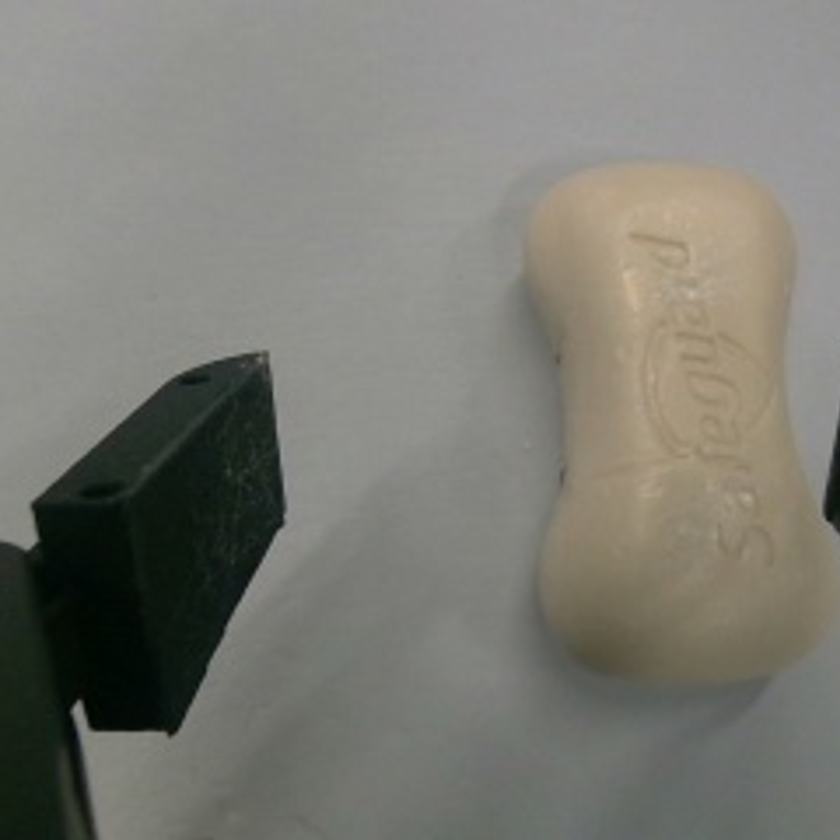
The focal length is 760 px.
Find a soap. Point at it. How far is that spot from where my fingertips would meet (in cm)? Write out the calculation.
Where the fingertips would meet: at (541, 387), depth ≈ 10.8 cm
Soap: at (677, 421), depth ≈ 12.3 cm
Forward = object depth − fingertip depth = 12.3 − 10.8 = 1.5 cm
Right of the fingertips ≈ 2.3 cm
Down from the fingertips ≈ 0.5 cm
Total distance = √(forward² + right² + down²) = √(1.5² + 2.3² + 0.5²) = 2.8 cm
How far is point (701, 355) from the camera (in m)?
0.126
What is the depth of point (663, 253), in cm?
13.0
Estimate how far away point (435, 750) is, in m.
0.140
